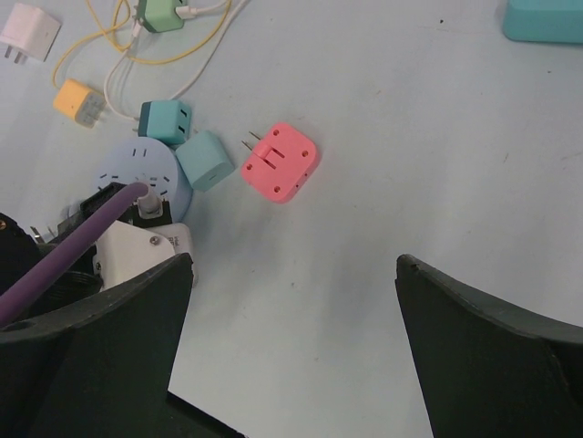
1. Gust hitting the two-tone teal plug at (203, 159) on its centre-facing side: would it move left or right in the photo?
Left
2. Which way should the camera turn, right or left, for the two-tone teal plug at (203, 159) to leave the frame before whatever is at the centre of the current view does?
Right
